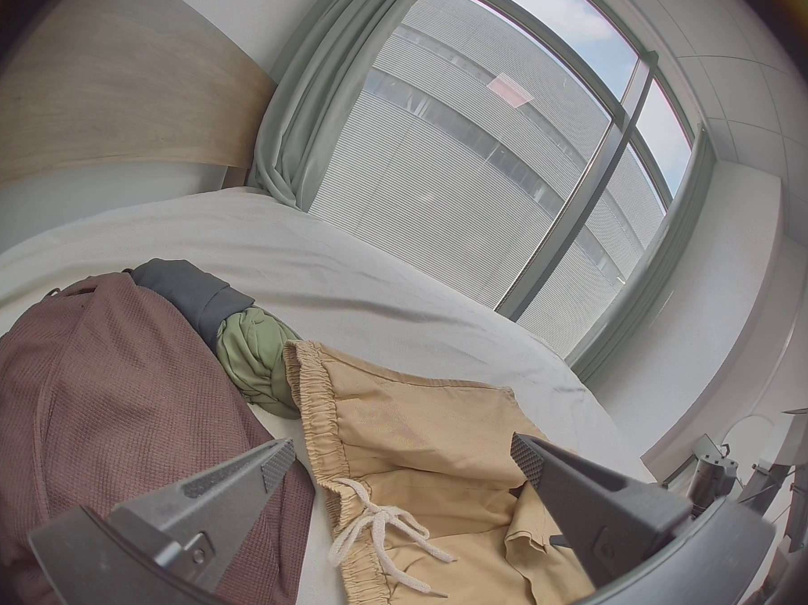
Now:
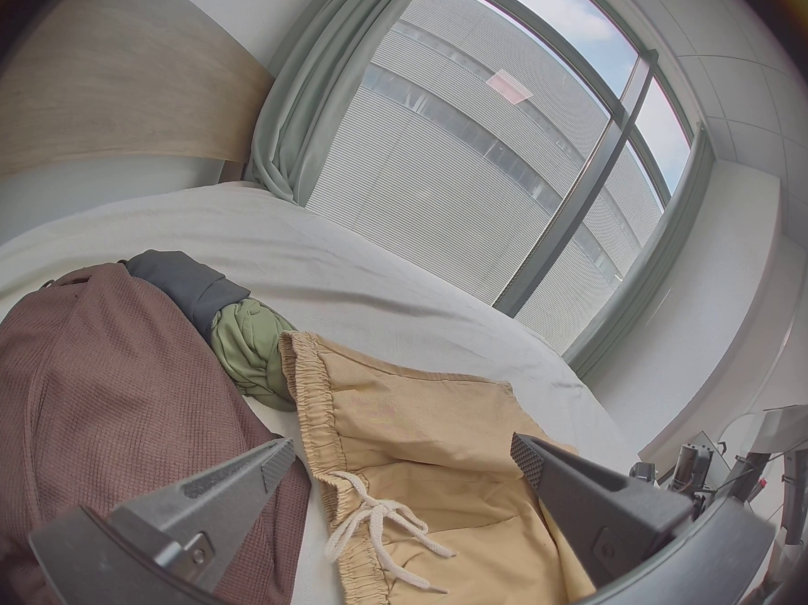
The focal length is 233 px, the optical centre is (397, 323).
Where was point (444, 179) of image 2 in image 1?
[446, 184]
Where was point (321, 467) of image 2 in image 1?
[324, 475]
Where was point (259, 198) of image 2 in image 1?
[263, 204]
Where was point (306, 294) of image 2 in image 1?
[309, 301]
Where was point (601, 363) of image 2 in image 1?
[603, 367]
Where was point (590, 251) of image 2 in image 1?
[592, 253]
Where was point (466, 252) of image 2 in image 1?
[468, 256]
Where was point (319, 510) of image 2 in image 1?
[323, 516]
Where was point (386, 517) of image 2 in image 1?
[388, 523]
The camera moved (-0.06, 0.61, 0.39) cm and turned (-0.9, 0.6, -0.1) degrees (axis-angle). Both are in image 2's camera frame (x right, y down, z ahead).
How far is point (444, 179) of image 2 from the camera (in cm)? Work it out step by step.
In image 1: (446, 184)
Lens distortion: too large to triangulate
Depth by eye: about 106.1 cm
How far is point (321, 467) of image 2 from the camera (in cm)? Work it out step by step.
In image 1: (324, 475)
Lens distortion: too large to triangulate
Depth by eye: about 16.1 cm
